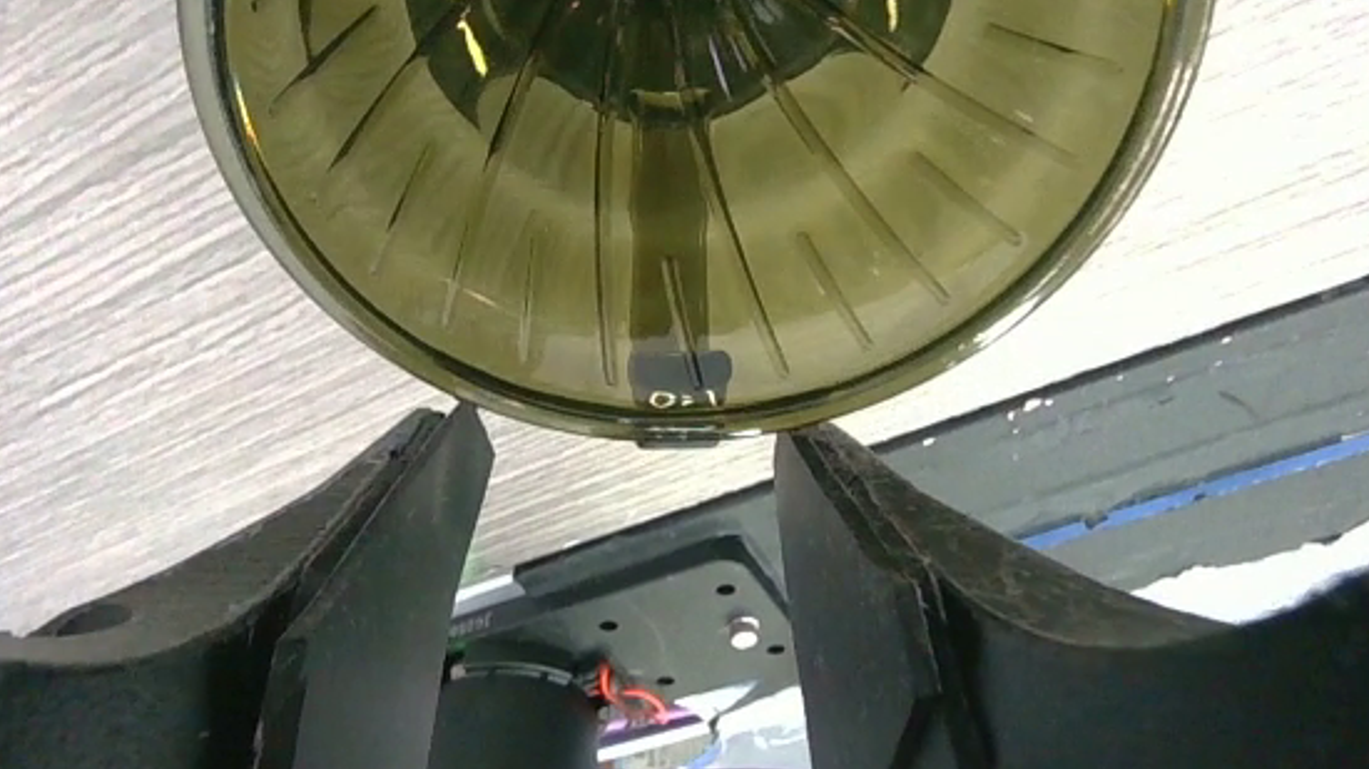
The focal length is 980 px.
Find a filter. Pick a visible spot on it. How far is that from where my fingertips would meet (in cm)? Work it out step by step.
Where the fingertips would meet: at (624, 436), depth: about 14.9 cm
Filter: at (675, 73), depth: about 16.4 cm
Ahead = object depth - fingertip depth = 16.4 - 14.9 = 1.5 cm
Right of the fingertips: about 0.8 cm
Down from the fingertips: about -5.9 cm
Total distance = sqrt(ahead^2 + right^2 + down^2) = sqrt(1.5^2 + 0.8^2 + (-5.9)^2) = 6.1 cm
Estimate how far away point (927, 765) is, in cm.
7.8
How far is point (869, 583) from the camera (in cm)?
9.4
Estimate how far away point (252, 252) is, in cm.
21.6
